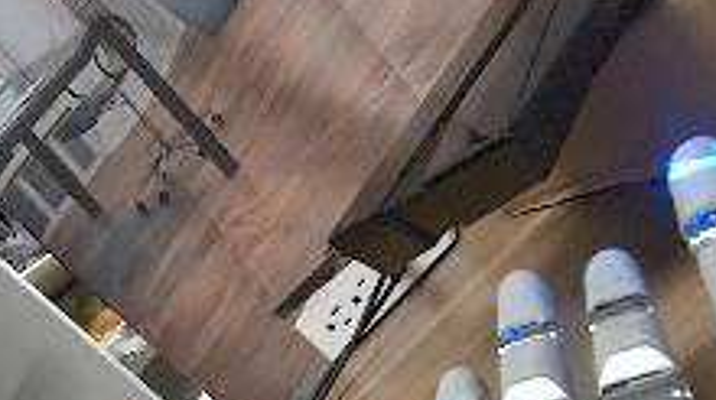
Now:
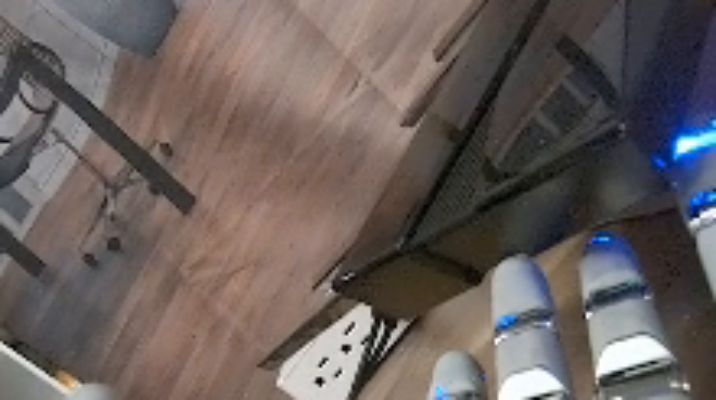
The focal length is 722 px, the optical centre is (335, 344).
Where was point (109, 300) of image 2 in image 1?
[155, 246]
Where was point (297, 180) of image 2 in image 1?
[329, 156]
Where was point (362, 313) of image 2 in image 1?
[365, 270]
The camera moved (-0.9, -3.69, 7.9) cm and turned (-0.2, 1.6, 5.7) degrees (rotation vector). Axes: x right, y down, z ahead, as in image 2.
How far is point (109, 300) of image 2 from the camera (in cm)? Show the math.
Same point in image 1: (155, 246)
Lens distortion: small, but non-square pixels can throw off triangulation
Depth by eye ~ 61.5 cm
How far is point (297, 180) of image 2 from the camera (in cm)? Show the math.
Same point in image 1: (329, 156)
Lens distortion: small, but non-square pixels can throw off triangulation
Depth by eye ~ 56.1 cm
